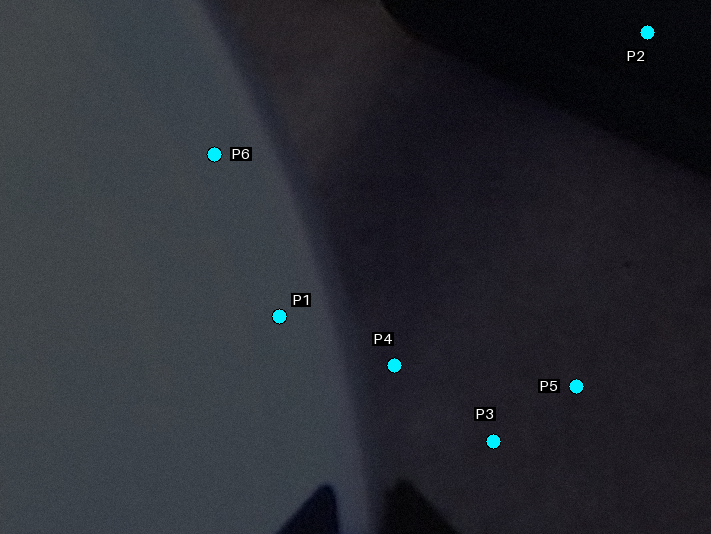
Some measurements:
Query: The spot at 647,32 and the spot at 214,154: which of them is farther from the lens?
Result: spot at 647,32
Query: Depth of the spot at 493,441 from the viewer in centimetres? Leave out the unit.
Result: 30.5
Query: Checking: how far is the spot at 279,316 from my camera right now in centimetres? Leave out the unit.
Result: 14.4
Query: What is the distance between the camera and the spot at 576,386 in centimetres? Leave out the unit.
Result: 30.0
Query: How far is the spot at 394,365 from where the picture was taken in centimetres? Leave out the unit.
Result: 32.1
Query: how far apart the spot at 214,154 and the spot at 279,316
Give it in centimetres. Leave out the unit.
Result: 2.2
